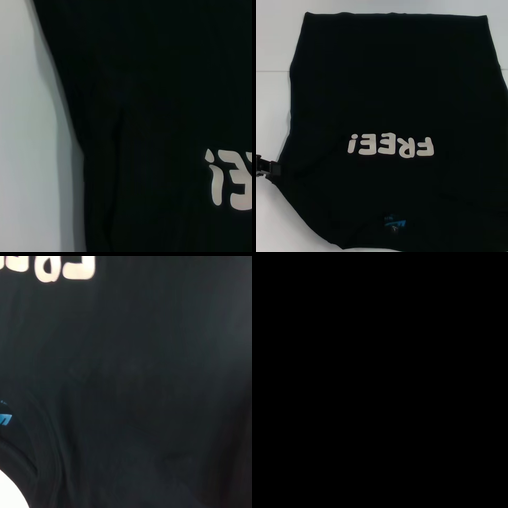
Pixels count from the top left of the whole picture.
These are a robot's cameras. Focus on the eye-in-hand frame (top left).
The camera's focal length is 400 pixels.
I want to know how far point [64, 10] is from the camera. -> Close to 27.7 cm.
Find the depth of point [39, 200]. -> That's 21.2 cm.
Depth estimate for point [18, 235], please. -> Its depth is about 19.7 cm.
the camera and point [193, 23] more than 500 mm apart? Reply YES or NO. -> NO
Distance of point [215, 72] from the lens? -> Estimated at 38.8 cm.
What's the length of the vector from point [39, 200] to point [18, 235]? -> Around 2.3 cm, point to point.
